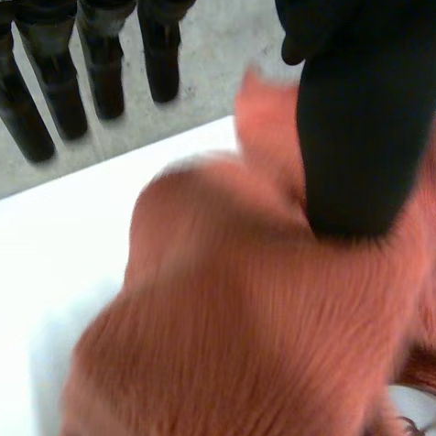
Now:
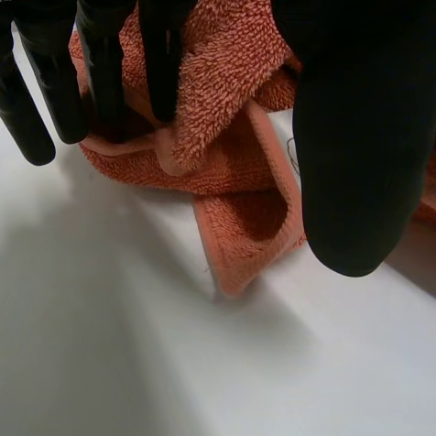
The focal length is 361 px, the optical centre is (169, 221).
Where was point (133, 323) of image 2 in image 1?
out of view
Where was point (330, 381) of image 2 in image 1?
out of view
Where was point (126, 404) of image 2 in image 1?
out of view
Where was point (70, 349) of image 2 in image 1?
out of view
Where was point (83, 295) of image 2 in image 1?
out of view
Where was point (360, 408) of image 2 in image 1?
out of view
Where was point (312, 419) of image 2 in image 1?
out of view
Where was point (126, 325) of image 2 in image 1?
out of view
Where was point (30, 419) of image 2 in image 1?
out of view
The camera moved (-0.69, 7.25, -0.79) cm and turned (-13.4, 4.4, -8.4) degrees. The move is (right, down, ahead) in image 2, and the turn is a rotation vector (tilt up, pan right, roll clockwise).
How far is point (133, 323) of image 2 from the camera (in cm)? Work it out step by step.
Same point in image 1: out of view, so can't triangulate
Depth ≈ 21.8 cm
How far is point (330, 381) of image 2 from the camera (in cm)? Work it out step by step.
Same point in image 1: out of view, so can't triangulate
Depth ≈ 19.6 cm
